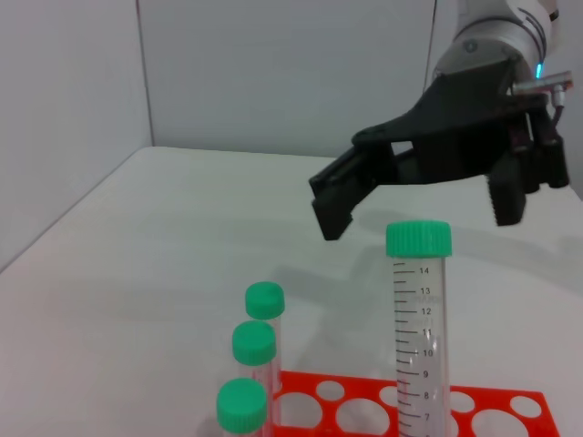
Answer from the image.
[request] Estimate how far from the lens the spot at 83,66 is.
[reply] The camera is 24.4 in from the spot at 83,66.
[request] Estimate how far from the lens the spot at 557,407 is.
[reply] The camera is 15.1 in from the spot at 557,407.
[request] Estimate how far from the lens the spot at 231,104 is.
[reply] The camera is 30.9 in from the spot at 231,104.
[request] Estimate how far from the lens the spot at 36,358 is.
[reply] The camera is 16.4 in from the spot at 36,358.
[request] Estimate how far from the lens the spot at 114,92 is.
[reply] The camera is 27.4 in from the spot at 114,92.
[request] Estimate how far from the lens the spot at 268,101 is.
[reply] The camera is 30.6 in from the spot at 268,101.
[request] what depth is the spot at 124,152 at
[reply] That's 29.3 in.
